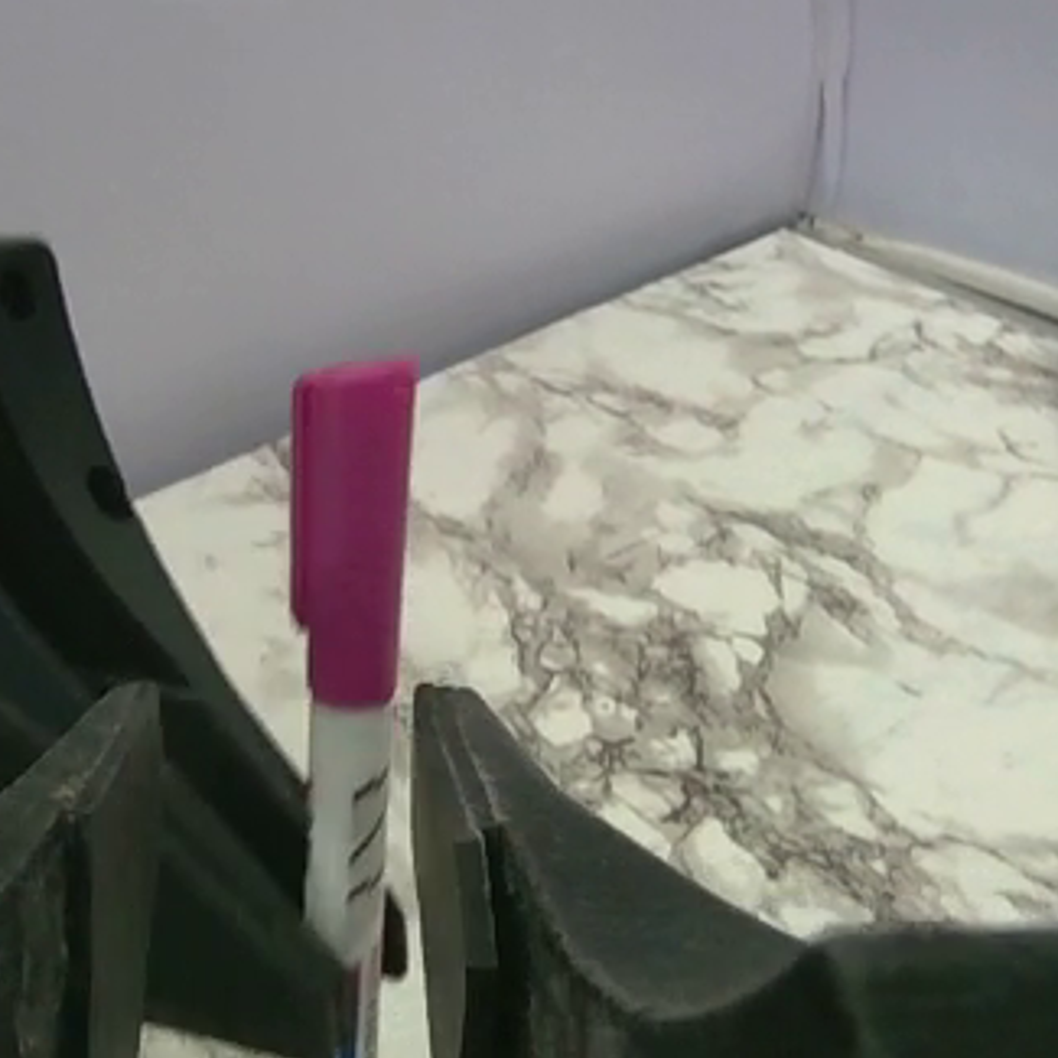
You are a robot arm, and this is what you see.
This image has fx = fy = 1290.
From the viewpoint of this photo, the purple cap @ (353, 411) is 0.14 m away.
